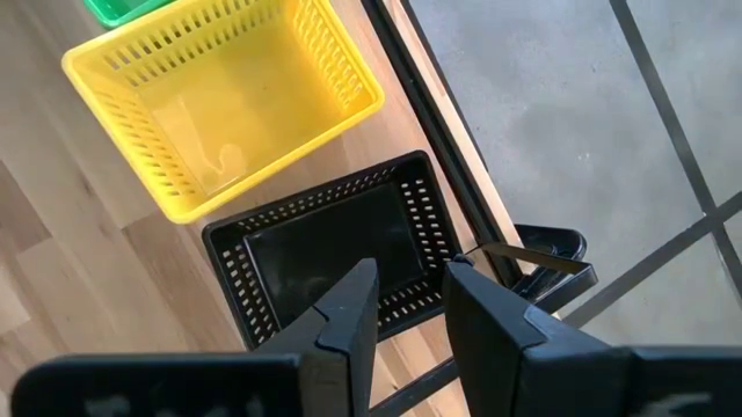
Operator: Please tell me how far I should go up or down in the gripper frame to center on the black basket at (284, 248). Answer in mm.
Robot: 80 mm down
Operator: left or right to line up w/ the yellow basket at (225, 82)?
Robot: Left
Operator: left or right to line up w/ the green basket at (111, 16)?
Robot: Left
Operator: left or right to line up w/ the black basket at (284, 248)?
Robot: Left
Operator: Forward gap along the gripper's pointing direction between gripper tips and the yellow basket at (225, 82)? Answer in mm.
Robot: 209 mm
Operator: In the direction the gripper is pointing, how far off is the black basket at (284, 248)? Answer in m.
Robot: 0.177 m
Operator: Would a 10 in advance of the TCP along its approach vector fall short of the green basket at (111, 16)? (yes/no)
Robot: No
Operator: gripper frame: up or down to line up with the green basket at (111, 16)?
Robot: Up
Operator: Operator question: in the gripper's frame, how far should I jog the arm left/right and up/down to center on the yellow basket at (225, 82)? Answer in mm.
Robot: 128 mm left, 46 mm up
